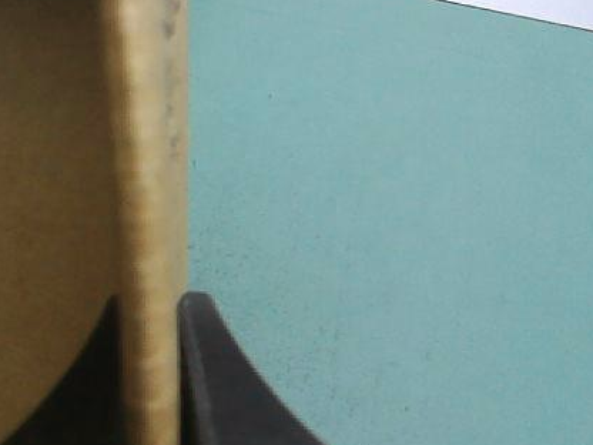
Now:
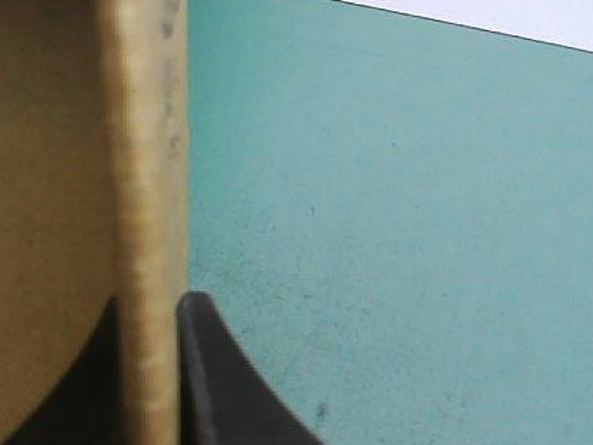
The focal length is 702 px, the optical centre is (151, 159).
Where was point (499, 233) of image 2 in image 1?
[368, 177]
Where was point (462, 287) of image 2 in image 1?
[335, 230]
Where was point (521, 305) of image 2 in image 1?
[387, 244]
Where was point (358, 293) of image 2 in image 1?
[239, 241]
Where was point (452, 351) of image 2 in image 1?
[326, 291]
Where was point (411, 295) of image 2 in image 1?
[288, 241]
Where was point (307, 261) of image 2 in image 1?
[190, 214]
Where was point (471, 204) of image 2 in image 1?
[342, 151]
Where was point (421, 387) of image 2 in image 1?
[298, 326]
